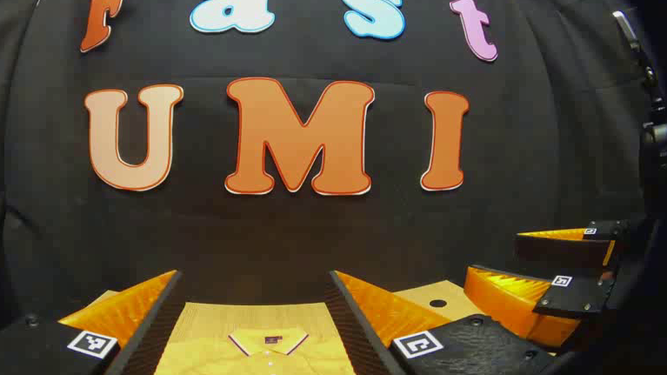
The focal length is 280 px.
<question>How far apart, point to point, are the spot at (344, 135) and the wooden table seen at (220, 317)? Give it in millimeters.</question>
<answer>The segment joining the spot at (344, 135) and the wooden table seen at (220, 317) has a length of 642 mm.</answer>
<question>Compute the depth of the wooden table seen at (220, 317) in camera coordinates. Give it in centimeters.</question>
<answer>Relative to the camera, the wooden table seen at (220, 317) sits at a depth of 61 cm.</answer>
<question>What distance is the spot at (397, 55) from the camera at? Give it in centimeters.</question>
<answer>The distance from the camera to the spot at (397, 55) is 73 cm.</answer>
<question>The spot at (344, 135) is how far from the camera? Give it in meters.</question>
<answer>From the lens, the spot at (344, 135) is about 0.75 m away.</answer>
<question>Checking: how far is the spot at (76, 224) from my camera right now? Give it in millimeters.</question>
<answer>Relative to the camera, the spot at (76, 224) sits at a depth of 542 mm.</answer>
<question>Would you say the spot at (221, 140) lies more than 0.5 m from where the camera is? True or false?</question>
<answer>true</answer>
